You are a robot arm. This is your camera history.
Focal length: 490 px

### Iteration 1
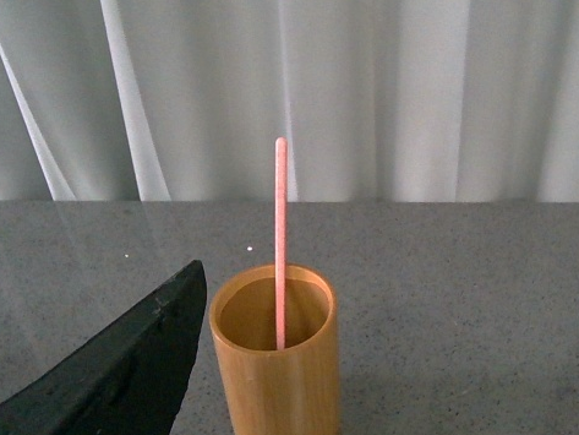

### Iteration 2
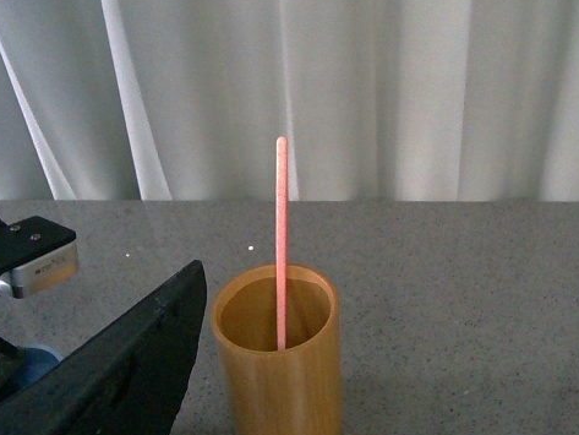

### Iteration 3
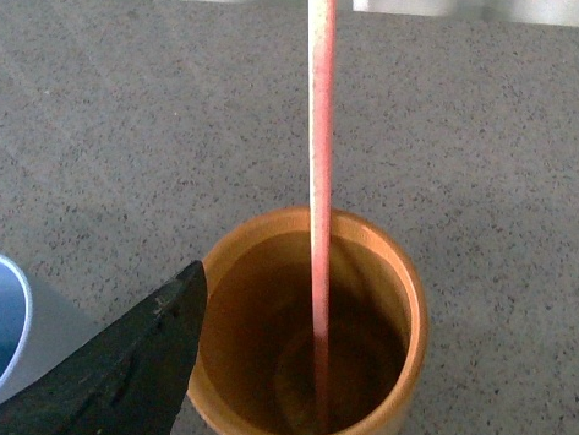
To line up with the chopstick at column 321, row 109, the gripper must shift left.
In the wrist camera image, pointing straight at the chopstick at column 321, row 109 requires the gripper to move up.
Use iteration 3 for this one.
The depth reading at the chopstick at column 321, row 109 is 14.7 centimetres.
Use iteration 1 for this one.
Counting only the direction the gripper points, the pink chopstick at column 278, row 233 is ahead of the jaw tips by 19.0 centimetres.
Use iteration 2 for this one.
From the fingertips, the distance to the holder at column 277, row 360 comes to 20.5 centimetres.
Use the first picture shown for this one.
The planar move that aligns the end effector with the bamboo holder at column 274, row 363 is 5.6 centimetres to the left and 16.9 centimetres down.
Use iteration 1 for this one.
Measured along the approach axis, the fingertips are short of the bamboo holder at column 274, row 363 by 10.9 centimetres.
